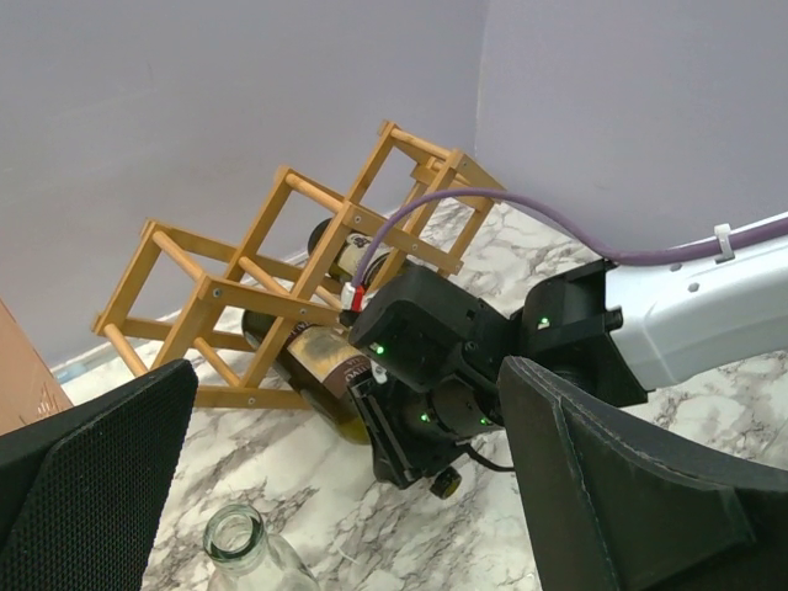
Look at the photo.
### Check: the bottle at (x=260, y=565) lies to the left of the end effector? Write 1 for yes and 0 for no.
1

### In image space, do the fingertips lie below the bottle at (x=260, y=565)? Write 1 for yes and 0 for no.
0

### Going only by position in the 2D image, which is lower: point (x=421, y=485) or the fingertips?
point (x=421, y=485)

